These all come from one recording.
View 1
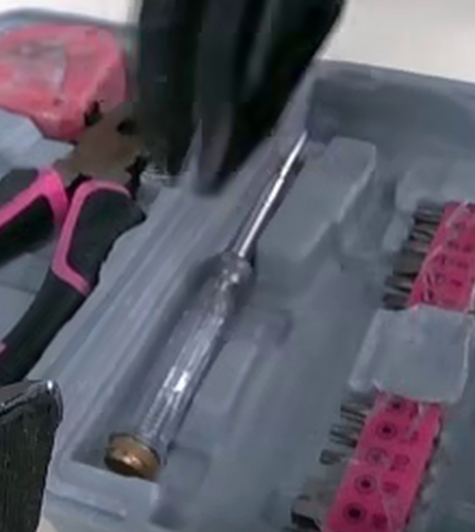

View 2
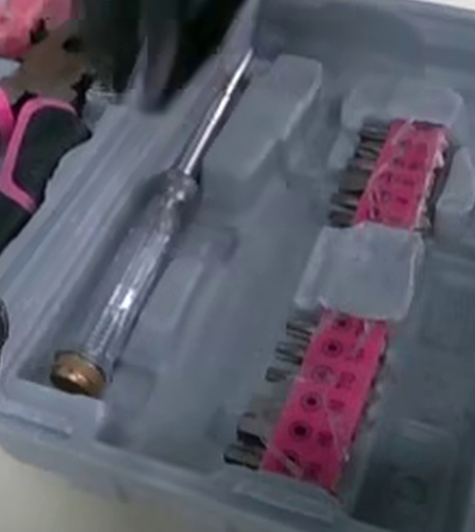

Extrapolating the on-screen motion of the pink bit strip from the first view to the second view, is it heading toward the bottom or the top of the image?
the top
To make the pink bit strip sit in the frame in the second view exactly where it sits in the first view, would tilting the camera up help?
yes
